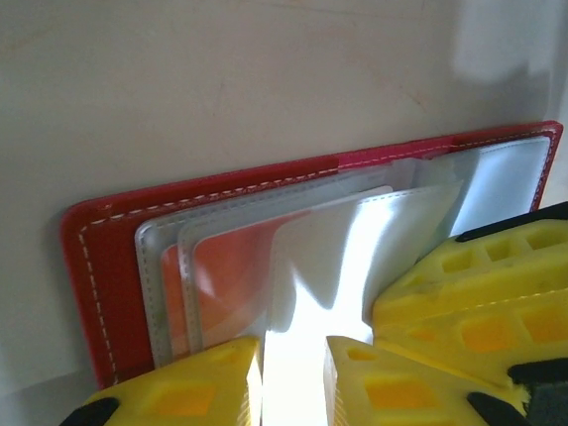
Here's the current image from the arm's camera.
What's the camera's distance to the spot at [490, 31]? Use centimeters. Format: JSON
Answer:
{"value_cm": 10.5}
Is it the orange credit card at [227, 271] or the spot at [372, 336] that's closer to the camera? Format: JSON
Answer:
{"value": "orange credit card at [227, 271]"}
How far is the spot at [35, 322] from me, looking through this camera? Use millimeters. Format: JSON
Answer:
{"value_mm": 72}
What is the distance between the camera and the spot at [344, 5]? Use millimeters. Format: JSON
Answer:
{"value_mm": 79}
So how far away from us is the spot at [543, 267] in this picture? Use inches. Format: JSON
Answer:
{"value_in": 3.9}
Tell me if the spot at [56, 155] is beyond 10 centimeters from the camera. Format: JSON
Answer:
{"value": false}
